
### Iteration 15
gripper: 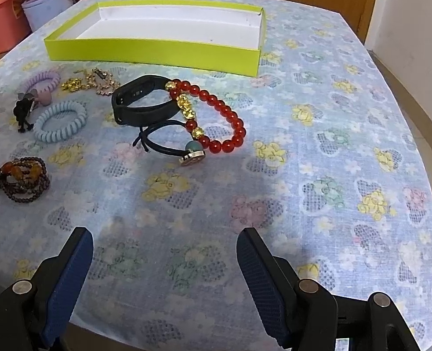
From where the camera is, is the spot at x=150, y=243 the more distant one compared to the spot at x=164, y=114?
no
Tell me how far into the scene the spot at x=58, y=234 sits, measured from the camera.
153 millimeters
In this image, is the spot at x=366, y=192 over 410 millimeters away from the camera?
no
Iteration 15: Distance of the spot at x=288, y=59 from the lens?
304 millimeters

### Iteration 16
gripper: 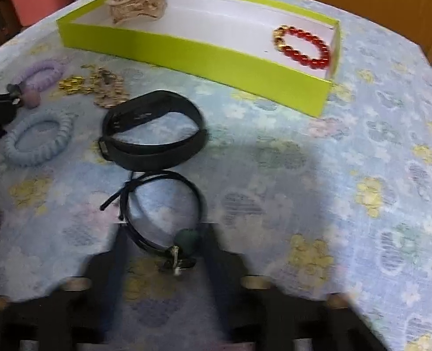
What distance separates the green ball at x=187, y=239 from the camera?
119 millimeters

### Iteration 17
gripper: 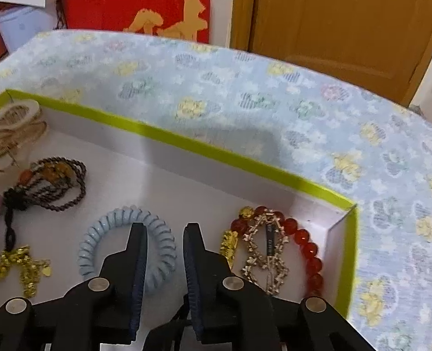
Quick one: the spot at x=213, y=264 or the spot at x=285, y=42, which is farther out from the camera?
the spot at x=285, y=42
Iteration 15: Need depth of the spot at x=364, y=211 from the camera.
181 millimeters
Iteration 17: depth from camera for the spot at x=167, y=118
209 millimeters
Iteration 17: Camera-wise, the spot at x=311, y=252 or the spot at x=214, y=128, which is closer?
the spot at x=311, y=252
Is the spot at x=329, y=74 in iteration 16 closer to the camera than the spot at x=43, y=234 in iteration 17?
no
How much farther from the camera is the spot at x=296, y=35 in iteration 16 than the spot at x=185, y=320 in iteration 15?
138 millimeters
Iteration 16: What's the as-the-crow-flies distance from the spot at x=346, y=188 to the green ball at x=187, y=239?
103 millimeters
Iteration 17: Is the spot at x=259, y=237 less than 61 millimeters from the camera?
no
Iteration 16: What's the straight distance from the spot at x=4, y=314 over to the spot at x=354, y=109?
250 millimeters
